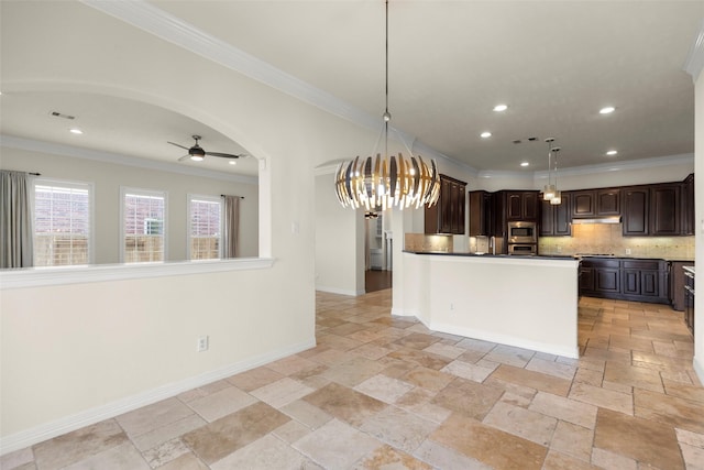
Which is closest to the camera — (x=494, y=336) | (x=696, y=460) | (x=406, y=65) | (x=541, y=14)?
(x=696, y=460)

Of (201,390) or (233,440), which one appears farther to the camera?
(201,390)

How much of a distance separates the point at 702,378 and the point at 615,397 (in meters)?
1.03

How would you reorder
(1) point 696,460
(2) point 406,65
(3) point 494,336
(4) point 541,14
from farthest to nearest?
(3) point 494,336 → (2) point 406,65 → (4) point 541,14 → (1) point 696,460

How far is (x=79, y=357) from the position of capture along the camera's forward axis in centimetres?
238

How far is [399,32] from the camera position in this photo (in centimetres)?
285

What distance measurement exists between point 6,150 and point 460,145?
788 centimetres

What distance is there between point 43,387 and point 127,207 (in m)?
5.73

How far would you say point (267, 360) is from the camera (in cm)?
354

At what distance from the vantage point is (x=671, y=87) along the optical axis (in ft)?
12.4

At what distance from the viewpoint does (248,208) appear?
9.45 metres

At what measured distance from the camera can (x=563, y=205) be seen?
807 centimetres

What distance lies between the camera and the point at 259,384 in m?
3.04

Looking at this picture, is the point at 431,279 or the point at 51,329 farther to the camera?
the point at 431,279

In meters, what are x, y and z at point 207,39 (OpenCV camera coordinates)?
(-1.27, -1.72, 2.92)

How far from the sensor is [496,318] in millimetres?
4277

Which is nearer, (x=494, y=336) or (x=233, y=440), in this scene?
(x=233, y=440)

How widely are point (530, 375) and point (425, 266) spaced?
2.20m

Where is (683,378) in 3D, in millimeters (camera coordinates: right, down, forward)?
(3171, 1367, 3180)

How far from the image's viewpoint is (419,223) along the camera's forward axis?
20.3 ft

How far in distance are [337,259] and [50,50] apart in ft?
19.9

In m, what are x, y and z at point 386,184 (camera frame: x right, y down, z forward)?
(0.25, -0.37, 2.41)

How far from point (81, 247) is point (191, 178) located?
8.89 ft
